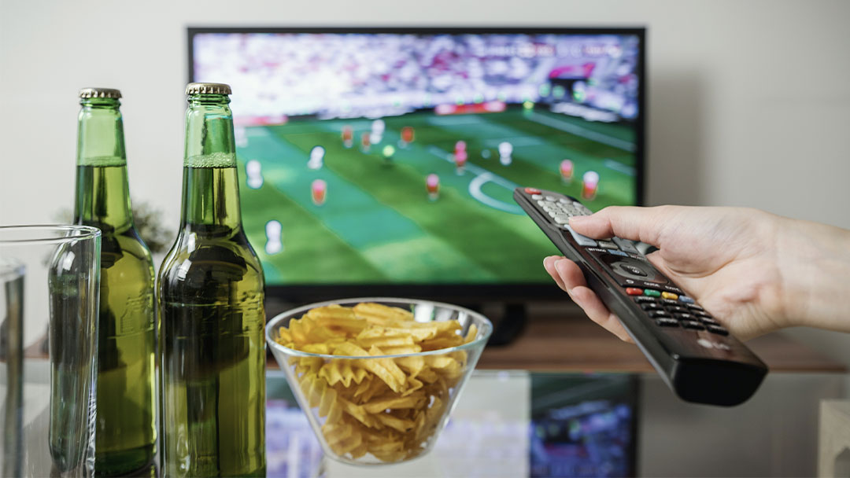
Q1. Next: point (700, 244) or point (186, 267), which is closer to the camera? Tell me briefly.
A1. Looks like point (186, 267).

Q2. How far away from the viewer does the glass bowl sit? Tell me briefly.
A2. That's 77.8 cm.

Q3. How far does the camera sit from point (86, 167)? Tell me briefly.
A3. It's 75.5 cm away.

Q4. Depth reading at point (77, 367)? Tell me briefly.
A4. 69.0 cm, roughly.

